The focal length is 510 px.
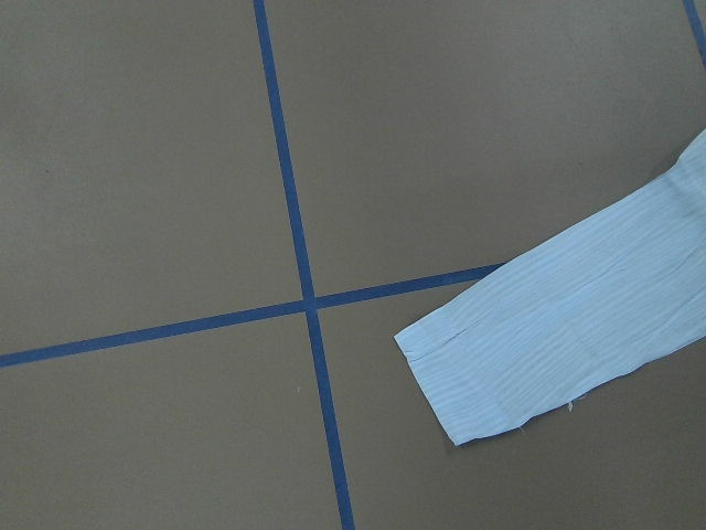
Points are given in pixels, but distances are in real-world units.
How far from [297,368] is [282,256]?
94mm

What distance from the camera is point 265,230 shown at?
440mm

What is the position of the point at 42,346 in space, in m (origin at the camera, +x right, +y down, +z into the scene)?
(-0.257, 0.065, 0.423)

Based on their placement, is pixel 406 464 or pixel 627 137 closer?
pixel 406 464

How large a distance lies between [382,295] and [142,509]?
0.833ft

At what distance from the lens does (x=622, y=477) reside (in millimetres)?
406

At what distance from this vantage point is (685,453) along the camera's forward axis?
1.343 feet

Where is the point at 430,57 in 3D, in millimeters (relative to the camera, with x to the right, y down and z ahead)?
(70, -191, 467)

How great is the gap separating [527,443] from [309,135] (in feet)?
1.039

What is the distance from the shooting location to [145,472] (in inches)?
16.01

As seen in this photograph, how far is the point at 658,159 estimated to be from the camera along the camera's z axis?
1.480 feet

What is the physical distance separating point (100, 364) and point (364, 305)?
222mm

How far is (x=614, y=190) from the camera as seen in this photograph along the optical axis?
0.446 meters

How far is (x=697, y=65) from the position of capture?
467 millimetres

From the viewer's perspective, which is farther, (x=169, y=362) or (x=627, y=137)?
(x=627, y=137)

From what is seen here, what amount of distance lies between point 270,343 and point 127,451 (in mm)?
141

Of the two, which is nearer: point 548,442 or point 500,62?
point 548,442

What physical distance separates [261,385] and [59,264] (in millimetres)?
202

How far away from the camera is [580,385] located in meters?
0.416

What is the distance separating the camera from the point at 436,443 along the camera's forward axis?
411mm

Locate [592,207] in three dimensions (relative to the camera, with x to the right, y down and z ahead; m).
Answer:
(0.207, -0.053, 0.444)
